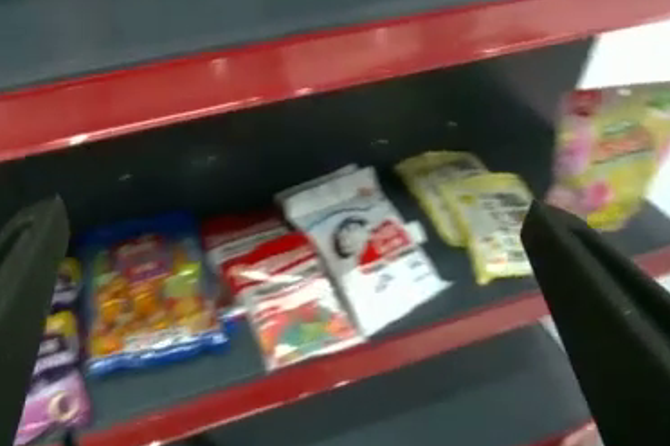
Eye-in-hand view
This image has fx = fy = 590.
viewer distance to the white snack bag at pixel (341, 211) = 0.763 m
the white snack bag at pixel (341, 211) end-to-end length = 0.199 m
